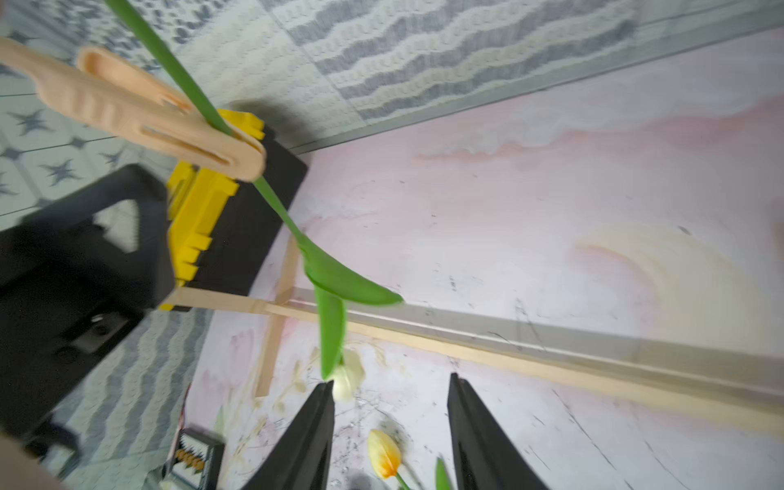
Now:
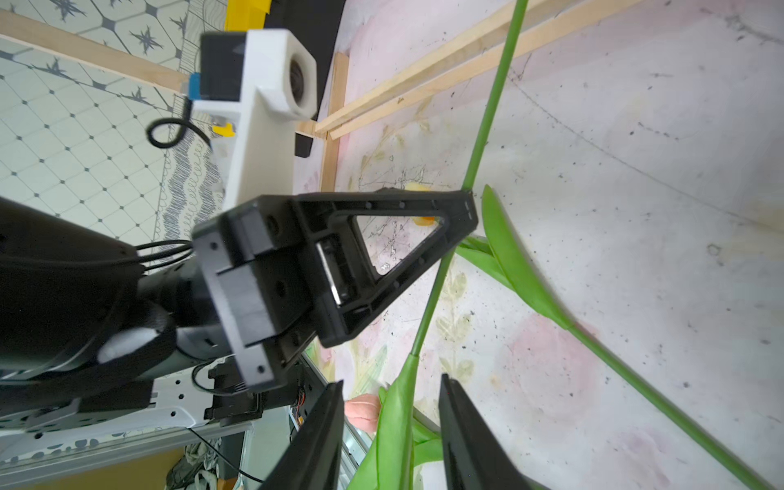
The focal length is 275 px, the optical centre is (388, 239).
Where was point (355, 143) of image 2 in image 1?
[304, 331]
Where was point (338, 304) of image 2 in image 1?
out of view
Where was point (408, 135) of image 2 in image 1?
[363, 354]
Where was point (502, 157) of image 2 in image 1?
[446, 424]
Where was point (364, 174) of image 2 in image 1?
[314, 366]
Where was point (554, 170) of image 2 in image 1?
hidden
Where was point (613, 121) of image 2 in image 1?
[516, 437]
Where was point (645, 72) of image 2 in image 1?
[531, 412]
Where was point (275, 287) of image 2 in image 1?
out of view
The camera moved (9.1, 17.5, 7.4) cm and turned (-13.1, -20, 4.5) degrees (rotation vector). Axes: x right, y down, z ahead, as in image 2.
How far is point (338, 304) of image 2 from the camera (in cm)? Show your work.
Match in image 1: out of view, so can't triangulate
Depth by eye ≈ 12.0 cm
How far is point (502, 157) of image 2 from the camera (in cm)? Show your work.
Match in image 1: (446, 424)
Lens distortion: small, but non-square pixels can throw off triangulation
Depth by eye ≈ 22.5 cm
